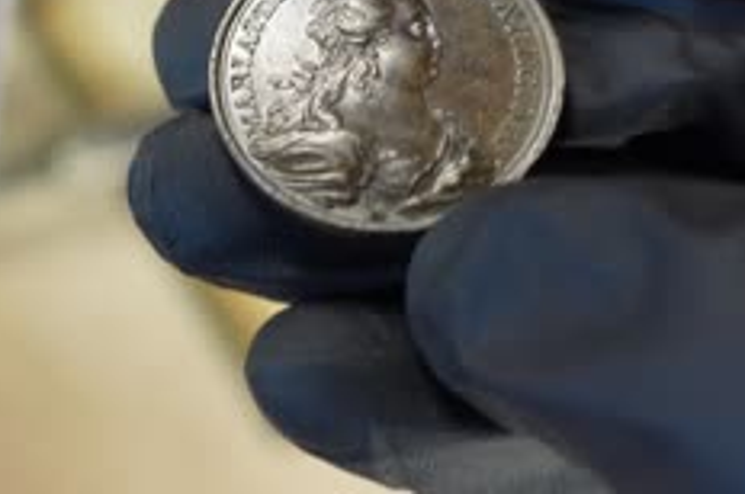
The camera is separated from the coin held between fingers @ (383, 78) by 17.3 cm.
